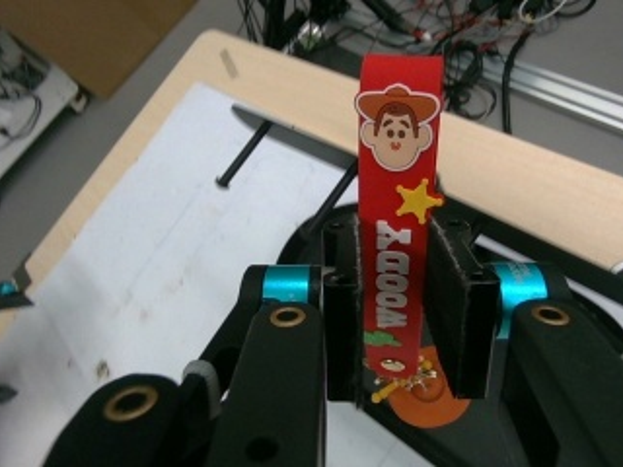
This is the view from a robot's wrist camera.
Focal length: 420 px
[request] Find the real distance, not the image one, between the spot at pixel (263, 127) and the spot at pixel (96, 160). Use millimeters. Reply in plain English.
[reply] 1663 mm or so.
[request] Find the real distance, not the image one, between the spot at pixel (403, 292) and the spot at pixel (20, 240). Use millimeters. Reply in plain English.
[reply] 1957 mm or so.
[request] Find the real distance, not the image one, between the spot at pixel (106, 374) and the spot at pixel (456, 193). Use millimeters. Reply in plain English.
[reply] 410 mm or so.
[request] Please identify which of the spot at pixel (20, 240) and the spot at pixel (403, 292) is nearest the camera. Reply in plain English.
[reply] The spot at pixel (403, 292).
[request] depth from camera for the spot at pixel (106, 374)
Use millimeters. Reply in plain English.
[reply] Approximately 471 mm.
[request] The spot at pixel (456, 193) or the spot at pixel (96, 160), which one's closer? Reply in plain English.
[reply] The spot at pixel (456, 193) is nearer.
